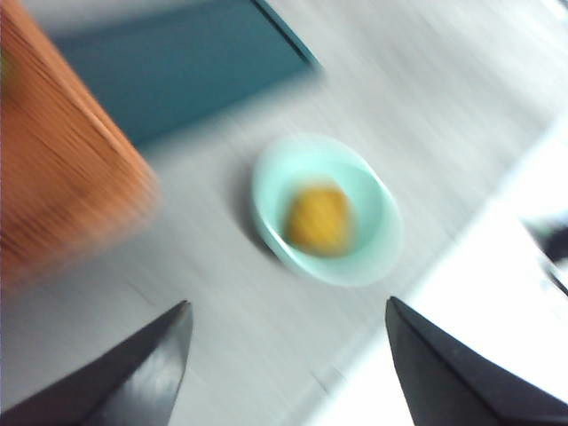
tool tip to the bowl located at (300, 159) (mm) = 272
